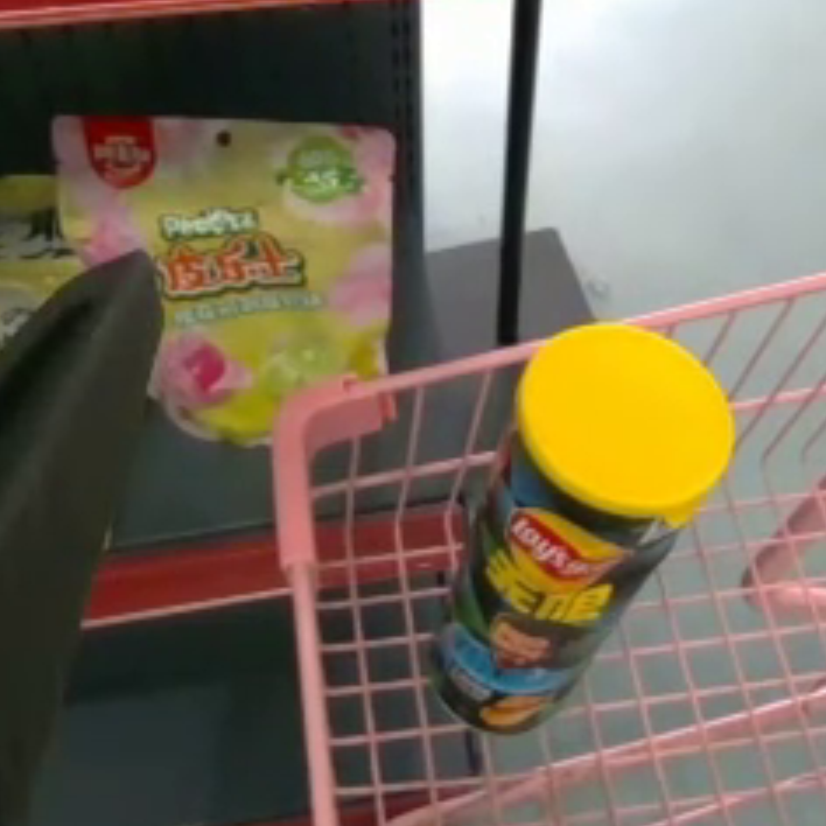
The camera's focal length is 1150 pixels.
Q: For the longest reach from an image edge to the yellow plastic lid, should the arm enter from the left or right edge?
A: Left.
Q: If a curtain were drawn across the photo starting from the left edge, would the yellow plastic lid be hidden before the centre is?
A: No.
